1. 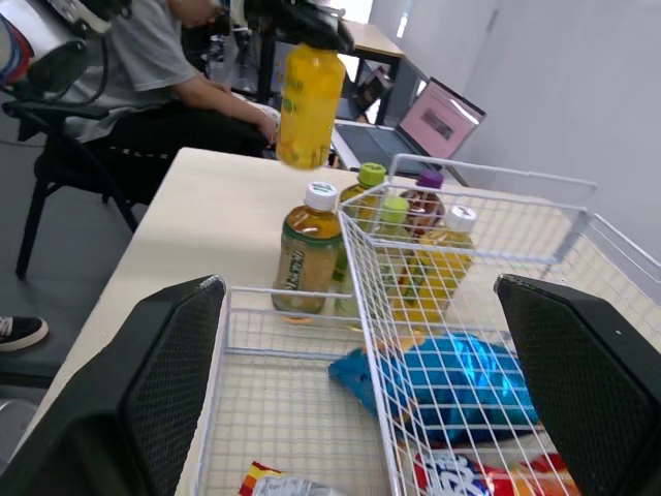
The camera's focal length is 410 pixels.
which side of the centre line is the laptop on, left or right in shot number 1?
right
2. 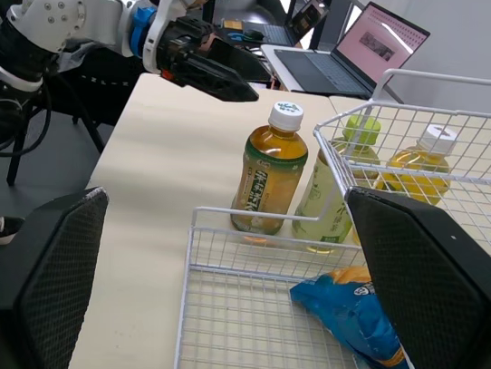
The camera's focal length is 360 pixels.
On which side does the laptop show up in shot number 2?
right
